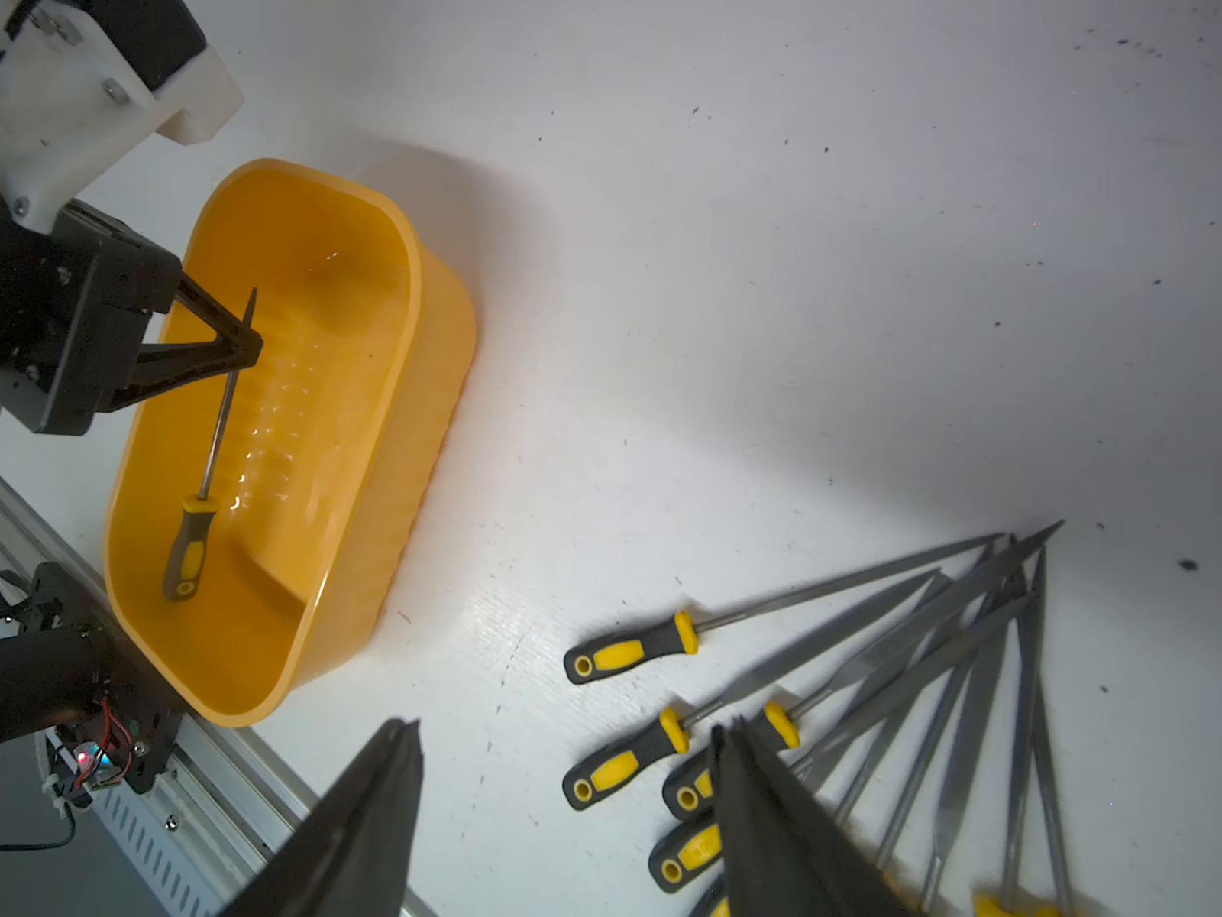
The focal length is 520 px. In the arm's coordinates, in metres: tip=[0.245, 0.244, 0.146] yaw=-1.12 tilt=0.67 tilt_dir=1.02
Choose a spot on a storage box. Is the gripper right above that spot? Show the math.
Storage box: pixel (445, 341)
Where the gripper would land: (680, 611)
Offset right in the image ≈ -0.106 m
Offset up in the image ≈ 0.114 m
Image right, in the arm's axes = (cos(yaw), sin(yaw)) = (cos(-1.12), sin(-1.12)) = (0.436, -0.900)
Image up, in the arm's axes = (-sin(yaw), cos(yaw)) = (0.900, 0.436)
Move = offset right × image right + offset up × image up = -0.106 × (0.436, -0.900) + 0.114 × (0.900, 0.436) = (0.056, 0.145) m
Target = tip + move = (0.245, 0.244) + (0.056, 0.145) = (0.301, 0.389) m
Length of the move = √(0.056² + 0.145²) = 0.155 m
Lined up (within 0.02 m)? 0.155 ≥ 0.02, so no
